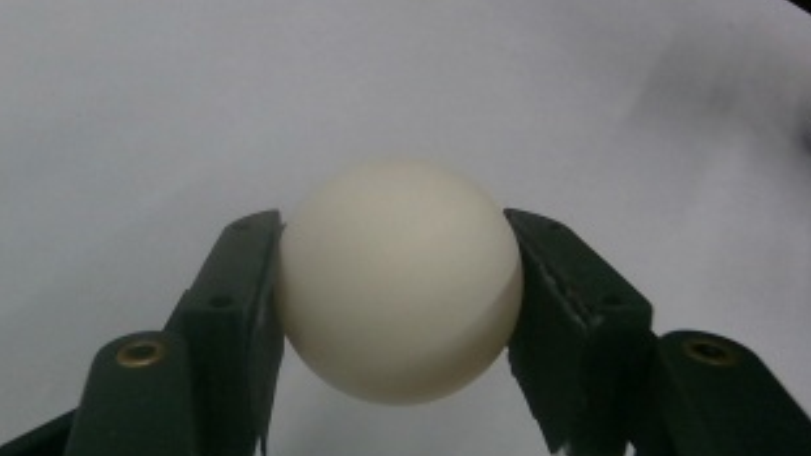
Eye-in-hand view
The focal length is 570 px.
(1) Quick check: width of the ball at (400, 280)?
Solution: Around 33 mm
